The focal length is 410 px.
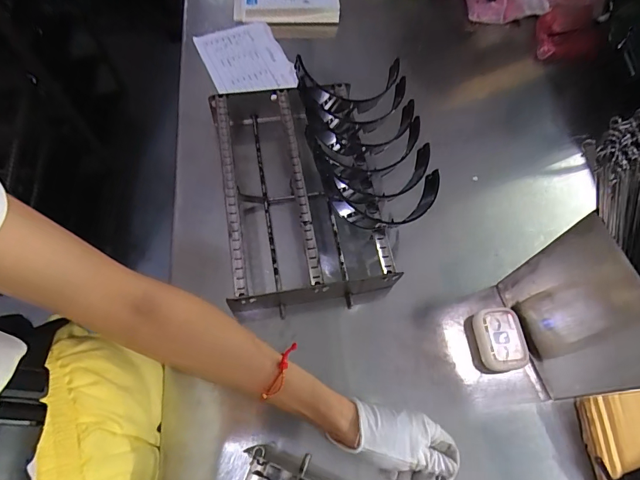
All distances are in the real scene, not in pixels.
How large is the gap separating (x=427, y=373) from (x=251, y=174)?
355 mm

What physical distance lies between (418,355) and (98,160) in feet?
3.856

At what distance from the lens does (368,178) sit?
51.8cm

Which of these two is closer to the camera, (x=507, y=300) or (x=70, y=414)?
(x=70, y=414)

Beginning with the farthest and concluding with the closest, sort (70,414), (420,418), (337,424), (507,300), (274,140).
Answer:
(274,140) → (507,300) → (420,418) → (337,424) → (70,414)

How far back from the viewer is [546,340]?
50.0 cm

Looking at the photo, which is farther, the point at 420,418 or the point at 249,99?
the point at 249,99

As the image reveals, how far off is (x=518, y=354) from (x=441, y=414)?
0.118m

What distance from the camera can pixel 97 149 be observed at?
1261mm

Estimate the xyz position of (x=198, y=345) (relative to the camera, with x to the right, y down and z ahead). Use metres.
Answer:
(-0.106, 0.092, 0.357)

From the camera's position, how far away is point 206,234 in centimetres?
54.6

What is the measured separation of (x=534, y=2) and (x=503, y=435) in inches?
28.74

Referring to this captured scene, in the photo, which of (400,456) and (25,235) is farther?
(400,456)

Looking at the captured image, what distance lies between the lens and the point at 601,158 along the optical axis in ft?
1.042

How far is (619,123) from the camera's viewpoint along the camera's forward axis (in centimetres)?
32.0

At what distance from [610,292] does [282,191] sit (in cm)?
40.8

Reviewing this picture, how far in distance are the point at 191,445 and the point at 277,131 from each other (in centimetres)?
41.4

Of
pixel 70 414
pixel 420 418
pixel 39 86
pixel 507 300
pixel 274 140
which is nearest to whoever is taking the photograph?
pixel 70 414

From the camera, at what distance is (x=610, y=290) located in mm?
454

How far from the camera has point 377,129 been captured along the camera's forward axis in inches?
21.53

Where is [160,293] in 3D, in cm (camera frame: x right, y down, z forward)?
(-13.8, 4.6, 35.4)

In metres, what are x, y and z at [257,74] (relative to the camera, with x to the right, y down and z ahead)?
(-0.102, -0.273, 0.673)

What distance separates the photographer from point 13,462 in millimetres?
279
